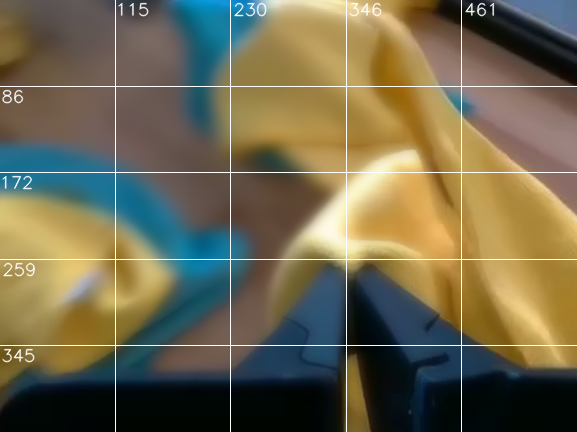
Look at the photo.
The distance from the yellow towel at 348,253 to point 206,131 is 11 in.
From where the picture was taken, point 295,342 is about 3 in away.
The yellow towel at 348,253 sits 4 in from the camera.
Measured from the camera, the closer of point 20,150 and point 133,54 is point 20,150.
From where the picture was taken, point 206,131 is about 14 in away.
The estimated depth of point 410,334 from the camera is 3 in.
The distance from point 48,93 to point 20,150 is 3 in.
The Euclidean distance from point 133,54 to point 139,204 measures 7 in.
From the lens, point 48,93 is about 16 in away.
